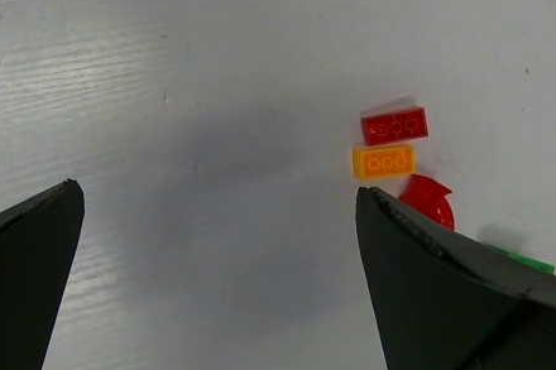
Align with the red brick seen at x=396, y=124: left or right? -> Right
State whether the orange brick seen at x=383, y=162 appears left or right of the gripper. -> Right
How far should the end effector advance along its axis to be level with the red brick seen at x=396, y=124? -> Approximately 9.6 cm
